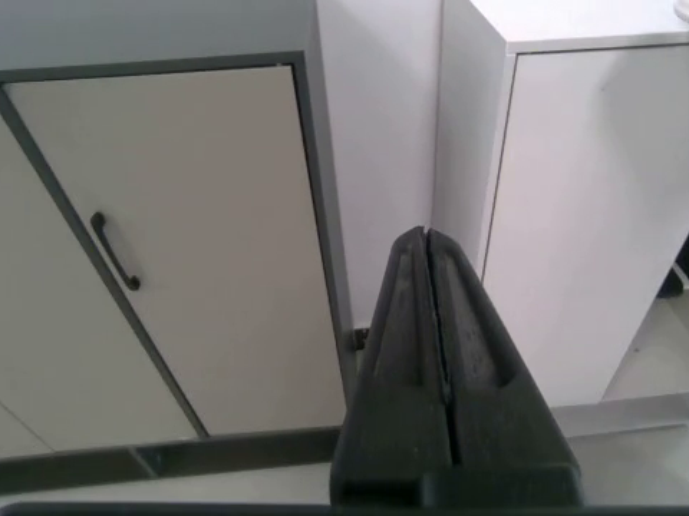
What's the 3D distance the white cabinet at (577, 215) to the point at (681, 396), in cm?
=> 60.6 centimeters.
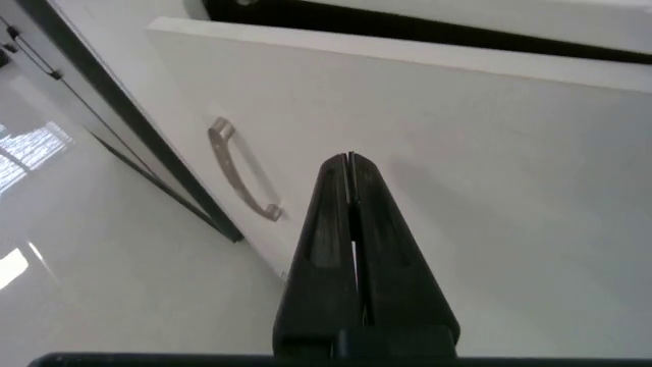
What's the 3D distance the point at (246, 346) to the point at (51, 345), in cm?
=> 63.0 centimeters.
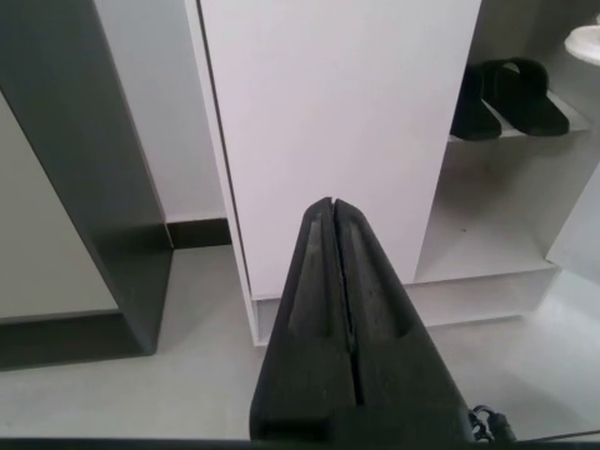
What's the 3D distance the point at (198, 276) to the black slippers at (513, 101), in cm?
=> 63.1 centimeters.
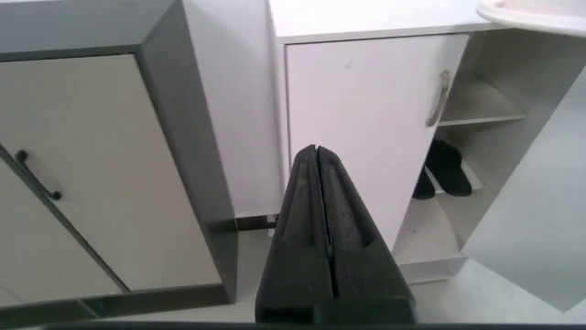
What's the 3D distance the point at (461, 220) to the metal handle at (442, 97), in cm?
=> 52.3 centimeters.
